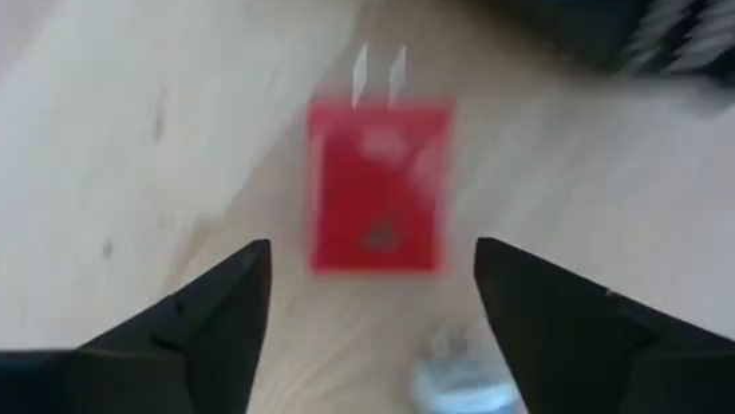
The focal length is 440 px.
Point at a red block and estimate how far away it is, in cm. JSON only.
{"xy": [380, 184], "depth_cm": 14.1}
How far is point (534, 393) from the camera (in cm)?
8.1
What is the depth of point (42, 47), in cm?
16.0
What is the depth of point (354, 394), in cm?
16.4
